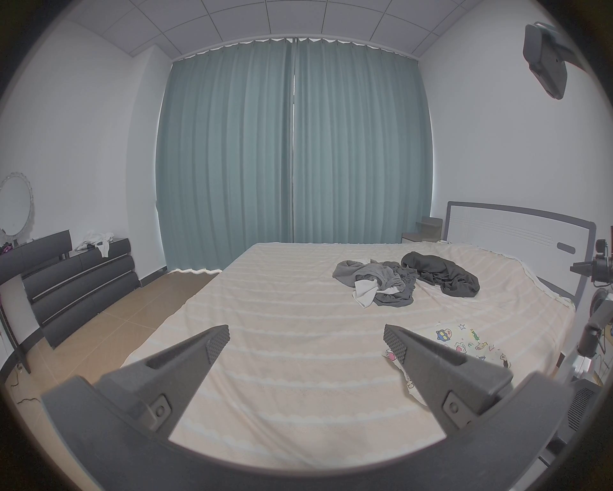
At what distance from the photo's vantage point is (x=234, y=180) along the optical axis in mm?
1574

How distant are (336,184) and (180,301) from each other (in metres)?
1.86

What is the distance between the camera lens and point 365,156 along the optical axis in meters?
1.56

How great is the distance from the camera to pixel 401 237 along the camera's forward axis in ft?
6.18

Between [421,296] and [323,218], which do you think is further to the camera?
[323,218]

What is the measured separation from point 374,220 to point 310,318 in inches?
59.93

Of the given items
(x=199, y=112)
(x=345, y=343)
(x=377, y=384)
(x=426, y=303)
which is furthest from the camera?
(x=199, y=112)

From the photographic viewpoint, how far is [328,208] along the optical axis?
1681 millimetres

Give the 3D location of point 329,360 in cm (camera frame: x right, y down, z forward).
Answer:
(5.5, 27.0, 34.2)

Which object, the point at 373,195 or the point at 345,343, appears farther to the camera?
the point at 373,195

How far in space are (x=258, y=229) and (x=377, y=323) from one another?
1.51 metres

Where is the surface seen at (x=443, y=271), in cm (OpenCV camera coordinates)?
(65.8, 12.1, 64.7)

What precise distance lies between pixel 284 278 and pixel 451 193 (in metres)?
1.90

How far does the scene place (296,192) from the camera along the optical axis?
1.62 metres

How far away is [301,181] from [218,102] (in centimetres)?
133.5

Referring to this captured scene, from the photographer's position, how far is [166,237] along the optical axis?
1651 mm

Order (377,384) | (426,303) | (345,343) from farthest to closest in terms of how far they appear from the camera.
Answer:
(426,303) > (345,343) > (377,384)

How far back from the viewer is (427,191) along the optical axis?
1690 millimetres

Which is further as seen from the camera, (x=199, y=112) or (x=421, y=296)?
(x=199, y=112)

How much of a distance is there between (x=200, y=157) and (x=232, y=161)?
1.295 feet

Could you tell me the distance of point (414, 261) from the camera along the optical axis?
2.631 feet

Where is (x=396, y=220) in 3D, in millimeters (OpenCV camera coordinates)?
(1030, -292, 1747)

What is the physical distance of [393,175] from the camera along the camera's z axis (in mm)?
1615
